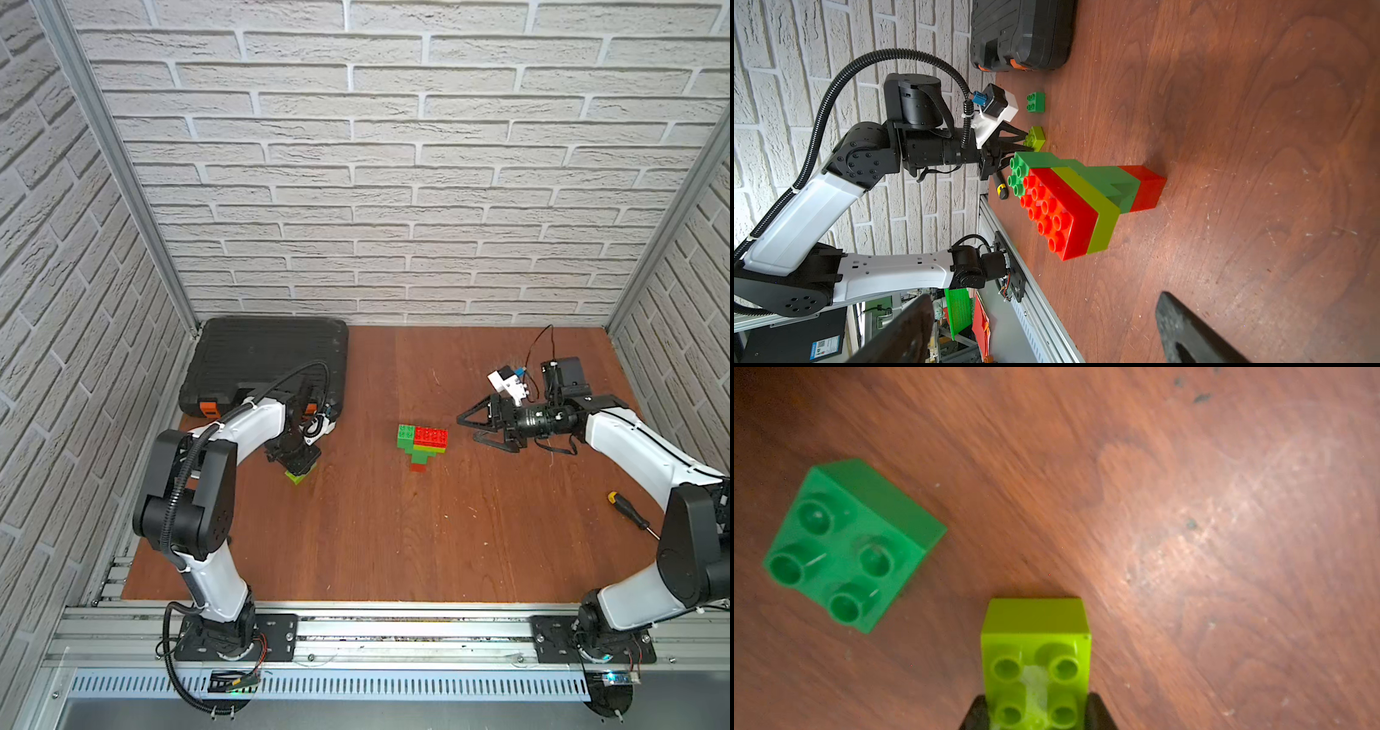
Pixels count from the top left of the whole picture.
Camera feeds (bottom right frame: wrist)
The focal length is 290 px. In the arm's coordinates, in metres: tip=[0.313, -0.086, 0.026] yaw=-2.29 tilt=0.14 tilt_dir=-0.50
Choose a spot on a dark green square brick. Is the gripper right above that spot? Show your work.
Dark green square brick: at (852, 545)
Going straight down, the gripper lands at: (1040, 702)
Gap right in the picture ≈ -0.050 m
Gap up in the picture ≈ 0.052 m
Picture right, in the arm's axes = (cos(yaw), sin(yaw)) = (cos(-2.29), sin(-2.29)) = (-0.659, -0.752)
Picture up, in the arm's axes = (-sin(yaw), cos(yaw)) = (0.752, -0.659)
Move = gap right × picture right + gap up × picture up = -0.050 × (-0.659, -0.752) + 0.052 × (0.752, -0.659) = (0.072, 0.003) m
New position = tip + move = (0.313, -0.086) + (0.072, 0.003) = (0.385, -0.083) m
Length of the move = √(0.072² + 0.003²) = 0.072 m
Lined up (within 0.02 m)? 0.072 ≥ 0.02, so no
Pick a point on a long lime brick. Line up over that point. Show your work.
Long lime brick: at (1033, 629)
Going straight down, the gripper lands at: (1040, 702)
Gap right in the picture ≈ -0.002 m
Gap up in the picture ≈ 0.028 m
Picture right, in the arm's axes = (cos(yaw), sin(yaw)) = (cos(-2.29), sin(-2.29)) = (-0.659, -0.752)
Picture up, in the arm's axes = (-sin(yaw), cos(yaw)) = (0.752, -0.659)
Move = gap right × picture right + gap up × picture up = -0.002 × (-0.659, -0.752) + 0.028 × (0.752, -0.659) = (0.022, -0.017) m
New position = tip + move = (0.313, -0.086) + (0.022, -0.017) = (0.335, -0.103) m
Length of the move = √(0.022² + (-0.017)²) = 0.028 m
Lined up already (within 0.02 m)? 0.028 ≥ 0.02, so no
